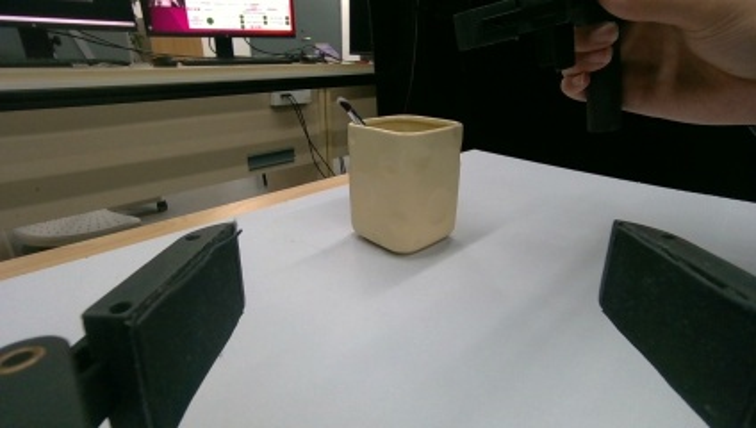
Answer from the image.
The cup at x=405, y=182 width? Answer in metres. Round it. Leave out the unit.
0.10
